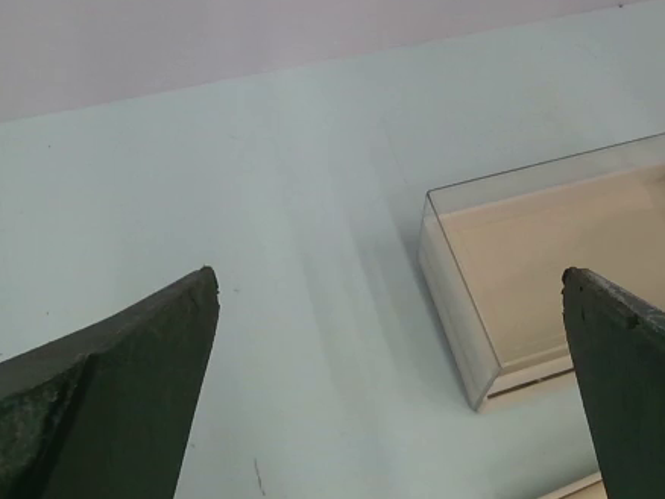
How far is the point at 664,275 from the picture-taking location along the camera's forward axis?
44.1 centimetres

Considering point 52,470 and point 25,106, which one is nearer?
point 52,470

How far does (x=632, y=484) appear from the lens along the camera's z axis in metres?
0.11

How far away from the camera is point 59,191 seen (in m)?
0.55

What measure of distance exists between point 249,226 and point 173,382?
40.4cm

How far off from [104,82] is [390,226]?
1.009 feet

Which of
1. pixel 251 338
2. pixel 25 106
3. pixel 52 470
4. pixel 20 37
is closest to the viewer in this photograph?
pixel 52 470

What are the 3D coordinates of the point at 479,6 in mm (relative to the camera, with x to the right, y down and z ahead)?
(156, -260, 606)

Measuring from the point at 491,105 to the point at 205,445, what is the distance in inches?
16.09

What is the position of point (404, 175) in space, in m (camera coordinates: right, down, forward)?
(0.068, -0.070, 0.549)

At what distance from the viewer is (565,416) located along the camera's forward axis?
434 mm

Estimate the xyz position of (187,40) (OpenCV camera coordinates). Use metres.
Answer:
(-0.135, -0.196, 0.558)

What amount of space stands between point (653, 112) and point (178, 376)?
0.60 m

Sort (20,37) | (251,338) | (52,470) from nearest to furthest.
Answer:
(52,470)
(251,338)
(20,37)

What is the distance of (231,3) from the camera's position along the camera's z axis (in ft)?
1.75

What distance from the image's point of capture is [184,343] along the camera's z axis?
0.13 m

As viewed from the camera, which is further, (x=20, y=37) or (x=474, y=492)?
(x=20, y=37)

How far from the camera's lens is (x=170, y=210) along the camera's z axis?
537 mm

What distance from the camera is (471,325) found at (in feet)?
1.28

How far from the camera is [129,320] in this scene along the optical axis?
0.11 meters

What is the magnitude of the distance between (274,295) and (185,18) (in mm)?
262

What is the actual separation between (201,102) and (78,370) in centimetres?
54.1

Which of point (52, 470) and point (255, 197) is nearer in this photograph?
point (52, 470)
